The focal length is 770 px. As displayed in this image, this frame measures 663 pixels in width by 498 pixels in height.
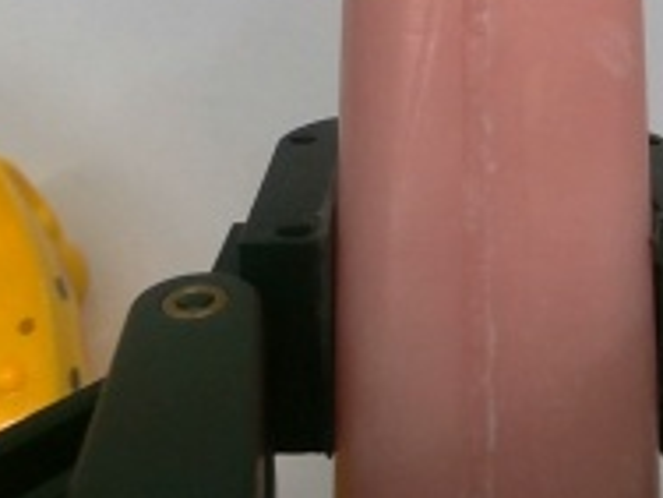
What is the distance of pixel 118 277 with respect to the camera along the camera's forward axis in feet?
0.75

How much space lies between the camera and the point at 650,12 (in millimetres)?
239

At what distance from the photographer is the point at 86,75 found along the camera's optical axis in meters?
0.25

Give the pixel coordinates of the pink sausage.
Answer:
(491, 217)

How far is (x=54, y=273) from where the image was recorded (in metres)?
0.18

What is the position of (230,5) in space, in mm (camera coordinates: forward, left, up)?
(250, 32, 79)

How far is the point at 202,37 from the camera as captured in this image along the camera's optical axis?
248 mm

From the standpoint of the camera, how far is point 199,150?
238 mm

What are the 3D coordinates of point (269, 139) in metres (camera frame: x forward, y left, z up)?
(0.238, 0.018, 0.034)

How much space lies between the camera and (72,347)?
0.573 feet

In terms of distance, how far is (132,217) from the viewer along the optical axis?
23.4 centimetres
